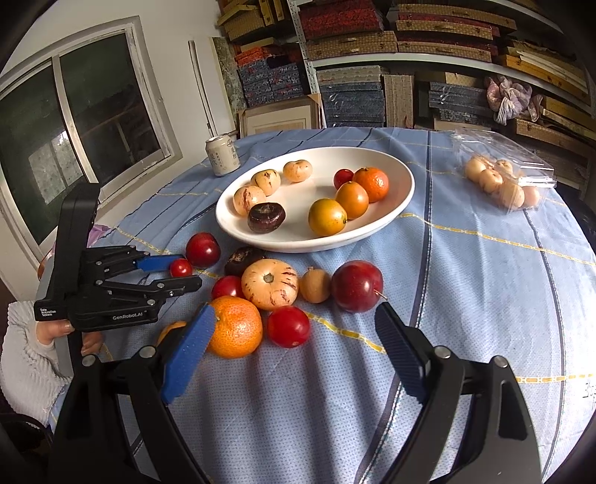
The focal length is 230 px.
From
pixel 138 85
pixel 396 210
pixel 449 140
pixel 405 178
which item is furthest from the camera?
pixel 138 85

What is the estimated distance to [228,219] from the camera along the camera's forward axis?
27.3 cm

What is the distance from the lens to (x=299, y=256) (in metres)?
0.229

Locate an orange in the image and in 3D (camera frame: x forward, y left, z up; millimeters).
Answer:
[232, 328], at (147, 43, -57)

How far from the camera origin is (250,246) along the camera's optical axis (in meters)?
0.231

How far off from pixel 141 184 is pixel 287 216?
1.245m

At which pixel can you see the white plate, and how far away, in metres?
[316,245], 0.191 metres

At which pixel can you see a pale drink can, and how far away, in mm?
[222,155], 457 mm

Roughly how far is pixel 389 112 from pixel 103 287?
1.432m

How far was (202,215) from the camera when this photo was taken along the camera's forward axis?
35.5 centimetres

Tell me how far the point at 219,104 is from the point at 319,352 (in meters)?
1.746

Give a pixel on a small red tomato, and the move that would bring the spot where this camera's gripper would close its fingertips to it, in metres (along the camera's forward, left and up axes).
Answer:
[181, 266], offset (0.097, 0.123, 0.013)

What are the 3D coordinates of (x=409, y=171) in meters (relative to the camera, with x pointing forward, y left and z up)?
(0.249, -0.143, 0.092)

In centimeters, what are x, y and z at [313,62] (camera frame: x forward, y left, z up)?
(105.3, -11.2, 110.6)

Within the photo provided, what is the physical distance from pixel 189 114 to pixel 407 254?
1592mm

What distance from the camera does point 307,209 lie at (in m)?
0.284

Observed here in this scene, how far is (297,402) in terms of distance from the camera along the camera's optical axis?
124 mm

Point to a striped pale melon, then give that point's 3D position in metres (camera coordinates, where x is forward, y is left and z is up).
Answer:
(268, 283), at (0.175, 0.020, -0.029)

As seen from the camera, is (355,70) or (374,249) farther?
(355,70)

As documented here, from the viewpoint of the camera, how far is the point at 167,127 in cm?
118.5

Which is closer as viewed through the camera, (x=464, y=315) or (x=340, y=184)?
(x=464, y=315)

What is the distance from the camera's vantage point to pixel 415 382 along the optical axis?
0.060 metres
